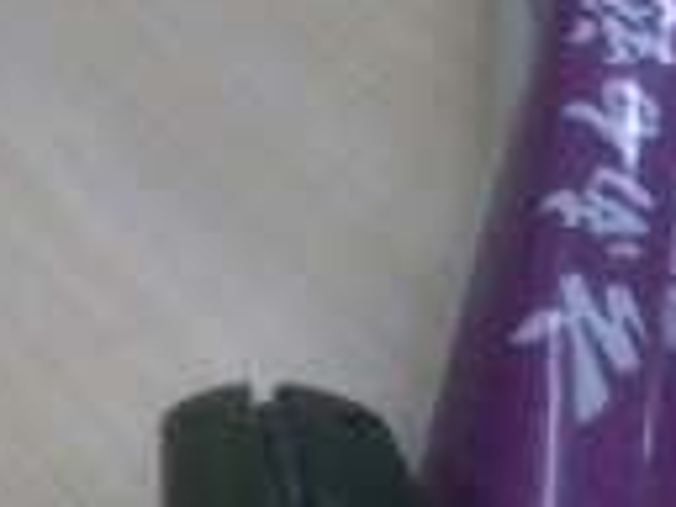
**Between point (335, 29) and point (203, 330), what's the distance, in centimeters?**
5.1

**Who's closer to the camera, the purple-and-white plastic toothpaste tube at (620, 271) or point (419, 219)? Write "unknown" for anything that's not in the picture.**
purple-and-white plastic toothpaste tube at (620, 271)

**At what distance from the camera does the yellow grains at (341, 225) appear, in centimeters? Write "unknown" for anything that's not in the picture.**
unknown

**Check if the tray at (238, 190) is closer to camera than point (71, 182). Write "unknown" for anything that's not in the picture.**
unknown

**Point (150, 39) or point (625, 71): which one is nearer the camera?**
point (625, 71)

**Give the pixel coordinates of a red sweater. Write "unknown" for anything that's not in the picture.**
unknown

